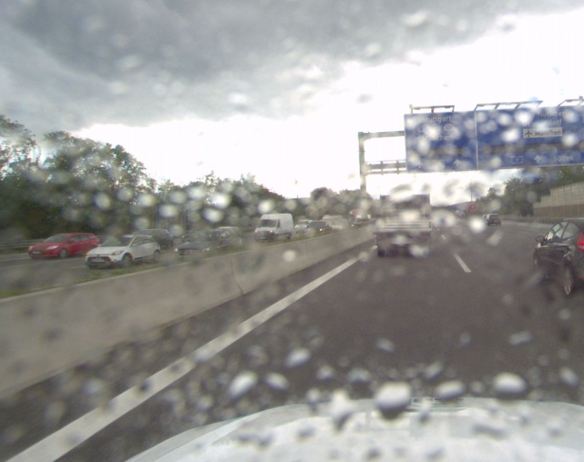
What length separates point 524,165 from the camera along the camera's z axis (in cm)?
4105

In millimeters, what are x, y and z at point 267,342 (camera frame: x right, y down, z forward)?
(-210, 1323, 6284)

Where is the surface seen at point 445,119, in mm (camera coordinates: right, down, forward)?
(14155, -10100, 42981)

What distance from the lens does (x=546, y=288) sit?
9.00 meters

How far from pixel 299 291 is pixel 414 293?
240 cm

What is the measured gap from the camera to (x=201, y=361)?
5.76 meters

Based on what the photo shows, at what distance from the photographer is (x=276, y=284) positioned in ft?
38.6

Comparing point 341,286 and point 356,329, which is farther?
point 341,286

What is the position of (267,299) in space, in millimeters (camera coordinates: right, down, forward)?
(-332, 1256, 9647)

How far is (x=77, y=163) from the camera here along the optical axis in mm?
90482

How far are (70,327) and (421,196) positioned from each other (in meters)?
13.8

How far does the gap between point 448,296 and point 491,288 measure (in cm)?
127

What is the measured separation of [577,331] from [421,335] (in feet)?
6.81

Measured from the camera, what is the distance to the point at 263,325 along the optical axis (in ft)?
24.1

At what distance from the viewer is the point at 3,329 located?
209 inches

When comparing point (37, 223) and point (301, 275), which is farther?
point (37, 223)

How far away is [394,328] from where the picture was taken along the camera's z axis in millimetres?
6567

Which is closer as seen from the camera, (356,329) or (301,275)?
(356,329)

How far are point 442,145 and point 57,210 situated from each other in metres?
58.1

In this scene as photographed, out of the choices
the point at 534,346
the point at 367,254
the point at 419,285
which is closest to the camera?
the point at 534,346

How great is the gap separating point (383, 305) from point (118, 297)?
3941mm

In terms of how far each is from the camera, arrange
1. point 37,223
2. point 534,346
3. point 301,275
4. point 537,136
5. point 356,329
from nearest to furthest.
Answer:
point 534,346 < point 356,329 < point 301,275 < point 537,136 < point 37,223

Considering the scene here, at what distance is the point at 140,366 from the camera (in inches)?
223
